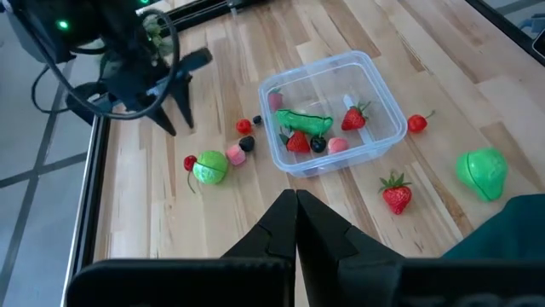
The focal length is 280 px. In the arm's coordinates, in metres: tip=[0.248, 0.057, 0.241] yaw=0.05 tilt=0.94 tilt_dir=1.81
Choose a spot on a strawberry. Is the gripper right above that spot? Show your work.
Strawberry: pixel (353, 118)
Spot straight below the gripper: (339, 286)
Offset right in the image ≈ 0.047 m
Offset up in the image ≈ 0.216 m
Image right, in the arm's axes = (cos(yaw), sin(yaw)) = (cos(0.05), sin(0.05)) = (0.999, 0.050)
Image up, in the arm's axes = (-sin(yaw), cos(yaw)) = (-0.050, 0.999)
Move = offset right × image right + offset up × image up = 0.047 × (0.999, 0.050) + 0.216 × (-0.050, 0.999) = (0.036, 0.218) m
Goal = tip + move = (0.248, 0.057) + (0.036, 0.218) = (0.284, 0.275) m
Length of the move = √(0.036² + 0.218²) = 0.221 m
Lined up (within 0.02 m)? 0.221 ≥ 0.02, so no
